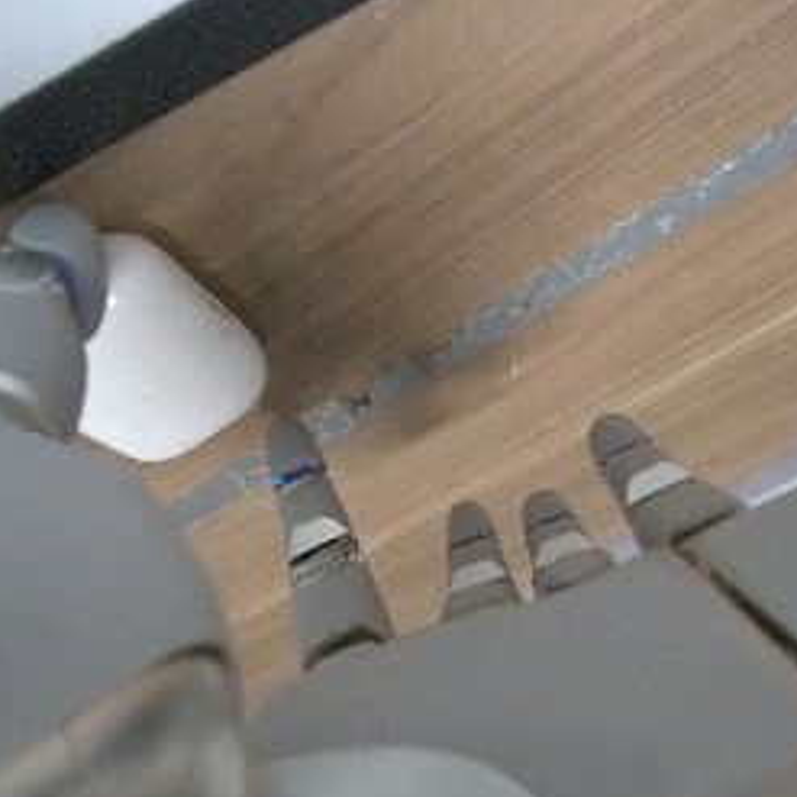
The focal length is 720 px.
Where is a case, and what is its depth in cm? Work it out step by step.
Pixel: (169, 353)
Edge pixels: (157, 460), (192, 276)
Apparent span = sqrt((192 - 157)^2 + (460 - 276)^2) = 187 px
Physical span: about 4.4 cm
Distance from the camera = focal length * physical span / apparent span = 720 * 4.4 / 187 = 16.9 cm
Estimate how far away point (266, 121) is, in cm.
14.0
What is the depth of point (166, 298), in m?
0.151
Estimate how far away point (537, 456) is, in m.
0.298
